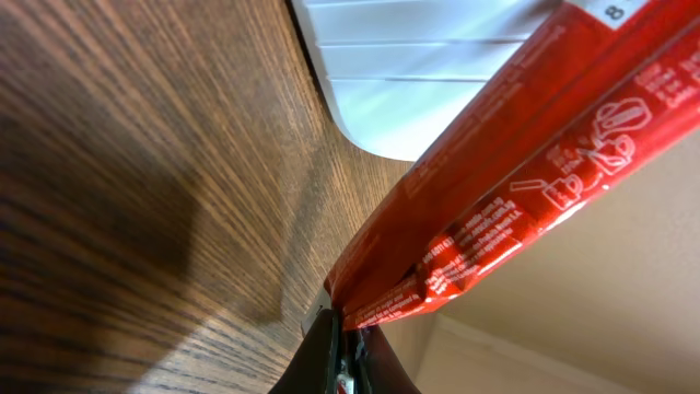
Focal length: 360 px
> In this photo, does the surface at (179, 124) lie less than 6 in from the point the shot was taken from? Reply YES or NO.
YES.
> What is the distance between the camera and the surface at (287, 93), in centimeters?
8.5
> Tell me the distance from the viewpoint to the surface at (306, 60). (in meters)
0.089
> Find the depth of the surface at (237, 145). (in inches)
2.9
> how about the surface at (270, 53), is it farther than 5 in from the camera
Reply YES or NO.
NO.
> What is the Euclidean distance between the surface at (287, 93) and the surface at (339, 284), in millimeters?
47
